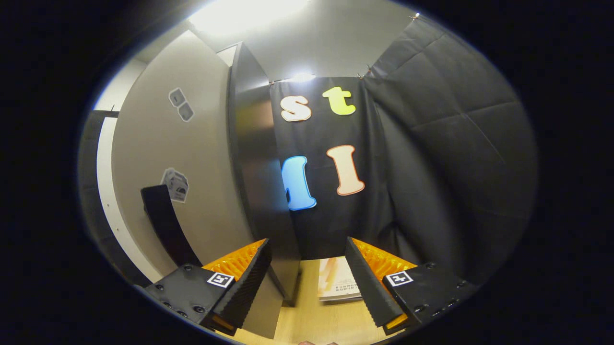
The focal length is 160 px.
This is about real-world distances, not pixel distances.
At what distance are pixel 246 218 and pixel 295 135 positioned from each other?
2.211ft

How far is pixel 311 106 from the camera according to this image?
0.901 metres

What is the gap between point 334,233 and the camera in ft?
2.673

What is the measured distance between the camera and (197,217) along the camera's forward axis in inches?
6.57

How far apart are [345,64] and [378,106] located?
61.6 centimetres

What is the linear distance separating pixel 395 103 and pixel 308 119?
52.9 centimetres

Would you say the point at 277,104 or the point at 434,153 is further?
the point at 277,104

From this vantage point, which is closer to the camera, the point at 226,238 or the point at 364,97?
the point at 226,238

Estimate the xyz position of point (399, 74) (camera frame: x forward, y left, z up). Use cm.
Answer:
(50.8, -47.4, 59.2)

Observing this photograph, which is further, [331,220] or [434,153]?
[331,220]

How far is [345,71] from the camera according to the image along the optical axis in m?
0.973

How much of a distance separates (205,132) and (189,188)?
0.114 m

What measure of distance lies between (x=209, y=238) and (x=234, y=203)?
0.108 meters

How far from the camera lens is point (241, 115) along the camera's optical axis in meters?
0.308

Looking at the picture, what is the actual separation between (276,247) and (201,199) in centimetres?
28.1

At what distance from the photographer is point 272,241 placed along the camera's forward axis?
0.367 m

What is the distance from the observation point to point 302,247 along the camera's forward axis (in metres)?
0.789

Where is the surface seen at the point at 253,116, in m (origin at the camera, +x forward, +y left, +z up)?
(0.379, 0.152, 0.190)

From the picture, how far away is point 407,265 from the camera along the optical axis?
75mm

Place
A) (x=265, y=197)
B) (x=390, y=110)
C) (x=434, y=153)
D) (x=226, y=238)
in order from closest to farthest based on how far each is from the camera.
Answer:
1. (x=226, y=238)
2. (x=265, y=197)
3. (x=434, y=153)
4. (x=390, y=110)

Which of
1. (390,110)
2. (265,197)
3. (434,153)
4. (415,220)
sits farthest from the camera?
(390,110)

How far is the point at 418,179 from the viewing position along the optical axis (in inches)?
23.08

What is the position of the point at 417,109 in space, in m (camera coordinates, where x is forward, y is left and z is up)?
(0.494, -0.494, 0.338)
